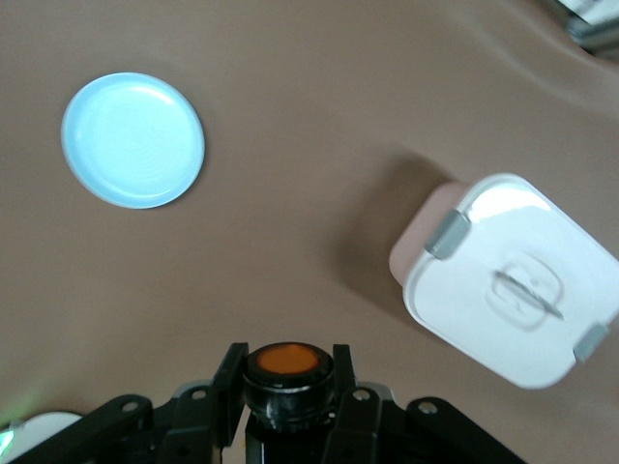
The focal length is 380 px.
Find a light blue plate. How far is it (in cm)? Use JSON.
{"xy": [132, 132], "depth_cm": 53.5}
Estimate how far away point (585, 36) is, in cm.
59.7
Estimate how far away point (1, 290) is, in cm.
56.4
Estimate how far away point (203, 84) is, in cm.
53.7
